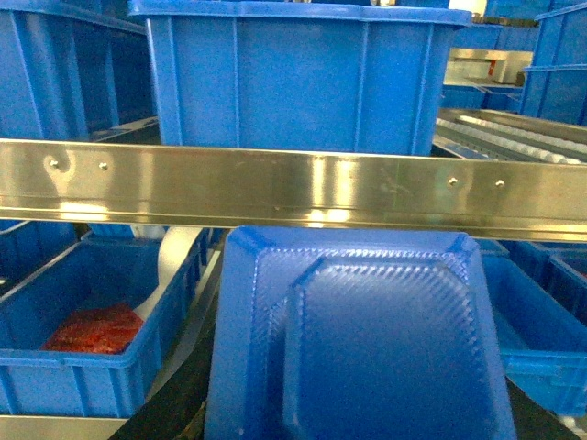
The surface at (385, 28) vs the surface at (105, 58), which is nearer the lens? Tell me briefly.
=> The surface at (385, 28), I think.
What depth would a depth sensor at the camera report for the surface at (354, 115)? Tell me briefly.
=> Roughly 406 millimetres.
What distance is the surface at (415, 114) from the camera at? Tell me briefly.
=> The camera is 408 millimetres from the surface at (415, 114).
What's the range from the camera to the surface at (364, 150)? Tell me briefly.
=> About 426 millimetres from the camera.
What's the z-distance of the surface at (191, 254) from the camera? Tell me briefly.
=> Estimated at 1005 millimetres.
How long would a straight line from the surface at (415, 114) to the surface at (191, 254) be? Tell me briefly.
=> Close to 757 millimetres.
